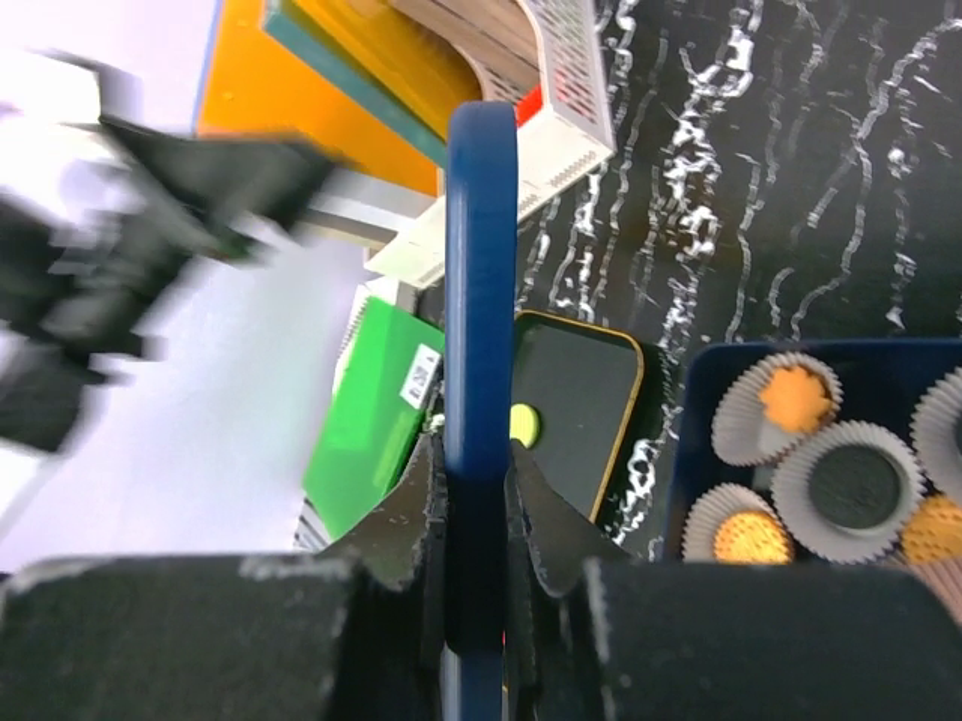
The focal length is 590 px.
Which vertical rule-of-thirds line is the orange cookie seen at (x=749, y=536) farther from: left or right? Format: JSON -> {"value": "left"}
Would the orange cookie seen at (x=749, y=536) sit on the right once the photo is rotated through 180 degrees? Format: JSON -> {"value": "no"}
